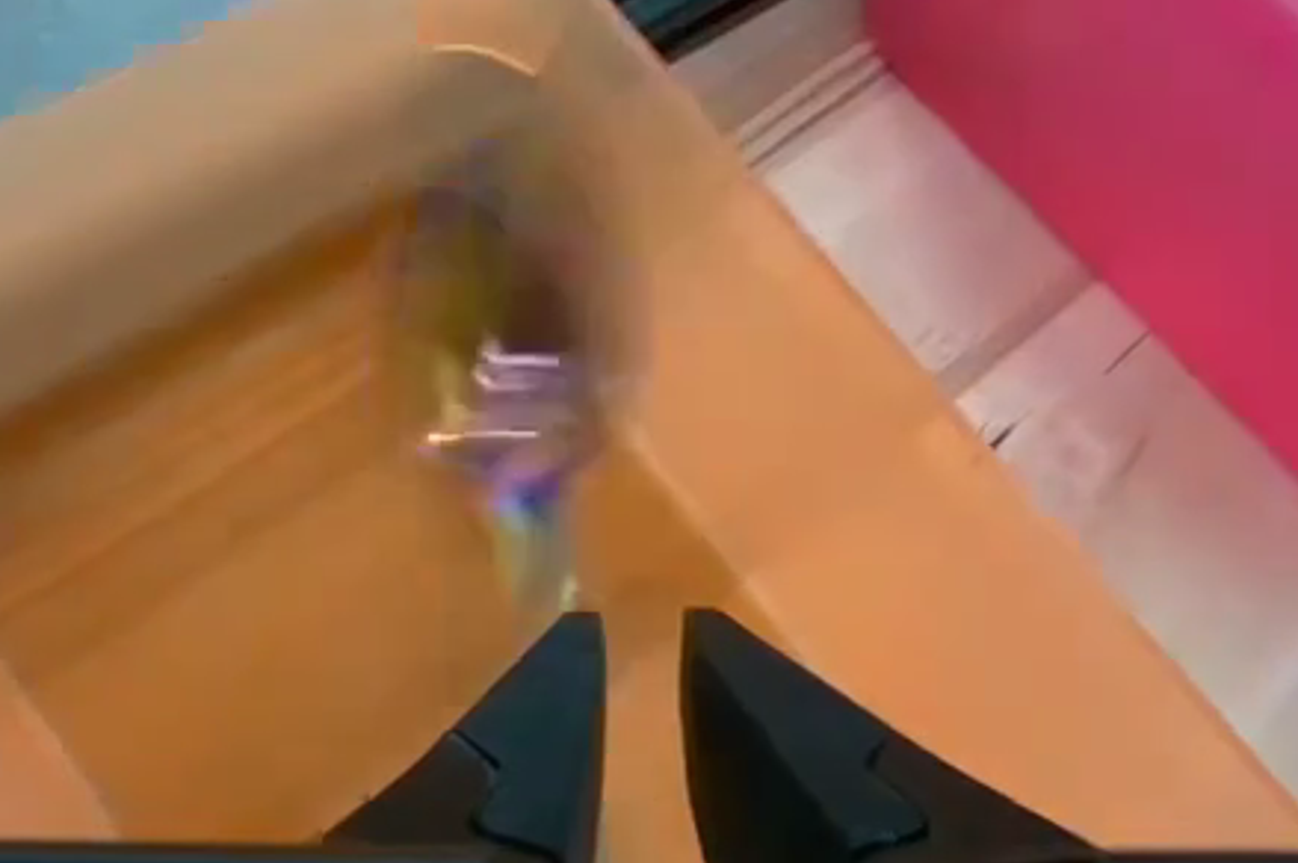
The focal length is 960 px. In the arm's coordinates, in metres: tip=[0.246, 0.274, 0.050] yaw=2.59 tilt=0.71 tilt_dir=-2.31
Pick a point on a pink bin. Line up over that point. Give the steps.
Pink bin: at (1231, 101)
Where the gripper would land: (572, 717)
Error right in the picture: about 0.112 m
Error up in the picture: about 0.104 m
Picture right, in the arm's axes = (cos(yaw), sin(yaw)) = (cos(2.59), sin(2.59)) = (-0.852, 0.524)
Picture up, in the arm's axes = (-sin(yaw), cos(yaw)) = (-0.524, -0.852)
Move = error right * picture right + error up * picture up = 0.112 * (-0.852, 0.524) + 0.104 * (-0.524, -0.852) = (-0.150, -0.030) m
Target = tip + move = (0.246, 0.274) + (-0.150, -0.030) = (0.096, 0.244) m
Length of the move = sqrt((-0.150)^2 + (-0.030)^2) = 0.153 m
Lined up before the move (within 0.02 m)? 0.153 >= 0.02, so no
